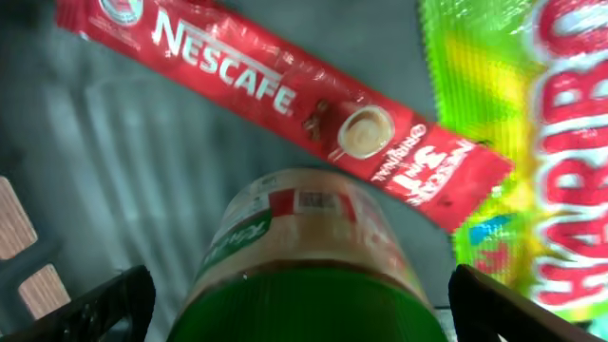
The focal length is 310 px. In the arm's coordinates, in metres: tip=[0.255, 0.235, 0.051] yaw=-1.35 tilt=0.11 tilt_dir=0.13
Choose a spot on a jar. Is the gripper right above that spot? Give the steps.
Jar: pixel (302, 228)
Going straight down, the gripper lands at: (301, 225)
Error right in the picture ≈ 0.001 m
Error up in the picture ≈ 0.025 m
Picture right, in the arm's axes = (cos(yaw), sin(yaw)) = (cos(-1.35), sin(-1.35)) = (0.219, -0.976)
Picture up, in the arm's axes = (-sin(yaw), cos(yaw)) = (0.976, 0.219)
Move = error right × picture right + error up × picture up = 0.001 × (0.219, -0.976) + 0.025 × (0.976, 0.219) = (0.025, 0.004) m
New position = tip + move = (0.255, 0.235) + (0.025, 0.004) = (0.280, 0.239) m
Length of the move = √(0.025² + 0.004²) = 0.025 m
Lined up (within 0.02 m)? 0.025 ≥ 0.02, so no
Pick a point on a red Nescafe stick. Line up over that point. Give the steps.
Red Nescafe stick: pixel (275, 95)
Going straight down, the gripper lands at: (301, 225)
Error right in the picture ≈ -0.009 m
Error up in the picture ≈ 0.052 m
Picture right, in the arm's axes = (cos(yaw), sin(yaw)) = (cos(-1.35), sin(-1.35)) = (0.219, -0.976)
Picture up, in the arm's axes = (-sin(yaw), cos(yaw)) = (0.976, 0.219)
Move = error right × picture right + error up × picture up = -0.009 × (0.219, -0.976) + 0.052 × (0.976, 0.219) = (0.049, 0.020) m
New position = tip + move = (0.255, 0.235) + (0.049, 0.020) = (0.304, 0.255) m
Length of the move = √(0.049² + 0.020²) = 0.053 m
Lined up before the move (within 0.02 m)? 0.053 ≥ 0.02, so no
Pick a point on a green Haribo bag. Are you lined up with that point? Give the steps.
Green Haribo bag: pixel (546, 143)
Going straight down, the gripper lands at: (301, 225)
Error right in the picture ≈ 0.078 m
Error up in the picture ≈ 0.040 m
Picture right, in the arm's axes = (cos(yaw), sin(yaw)) = (cos(-1.35), sin(-1.35)) = (0.219, -0.976)
Picture up, in the arm's axes = (-sin(yaw), cos(yaw)) = (0.976, 0.219)
Move = error right × picture right + error up × picture up = 0.078 × (0.219, -0.976) + 0.040 × (0.976, 0.219) = (0.056, -0.067) m
New position = tip + move = (0.255, 0.235) + (0.056, -0.067) = (0.311, 0.168) m
Length of the move = √(0.056² + (-0.067)²) = 0.087 m
Lined up (within 0.02 m)? 0.087 ≥ 0.02, so no
